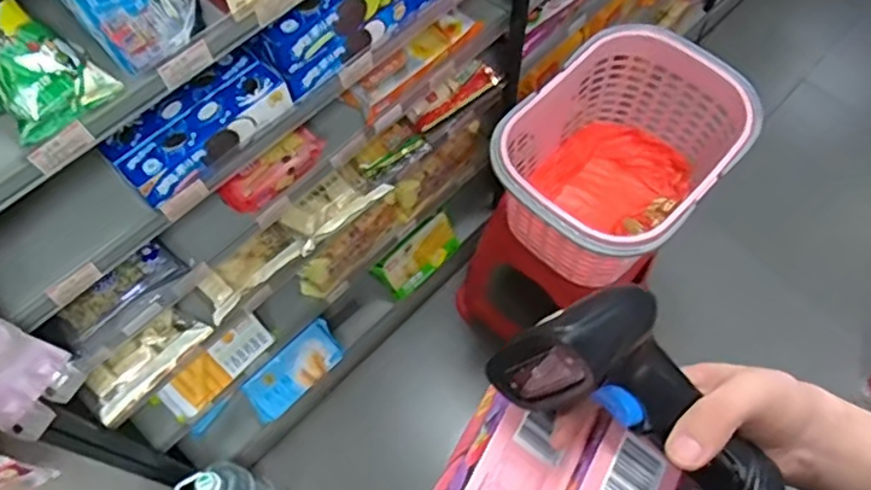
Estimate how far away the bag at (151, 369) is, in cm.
100.5
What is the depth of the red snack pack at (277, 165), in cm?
95.3
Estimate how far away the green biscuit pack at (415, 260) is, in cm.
151.5
